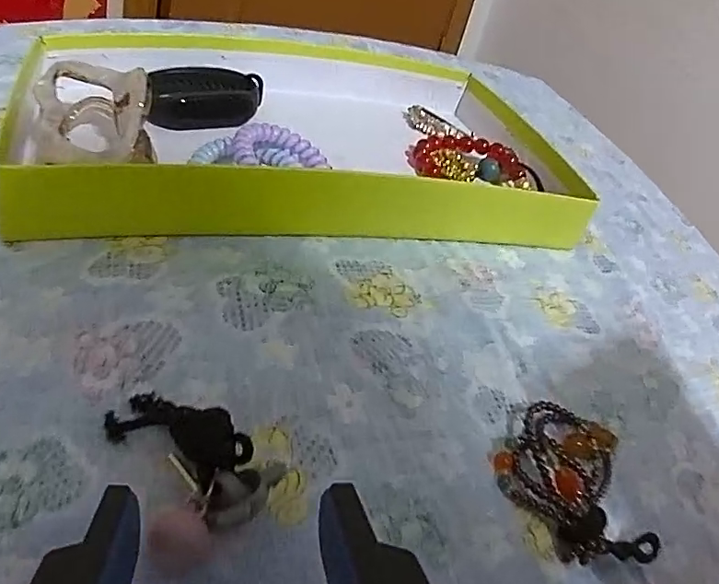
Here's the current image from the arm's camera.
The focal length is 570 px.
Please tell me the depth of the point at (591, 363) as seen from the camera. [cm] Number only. 22.9
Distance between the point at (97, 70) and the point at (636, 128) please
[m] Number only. 1.285
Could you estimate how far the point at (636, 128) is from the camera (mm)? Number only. 1198
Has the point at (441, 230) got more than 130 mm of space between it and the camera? yep
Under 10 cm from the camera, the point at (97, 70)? nope
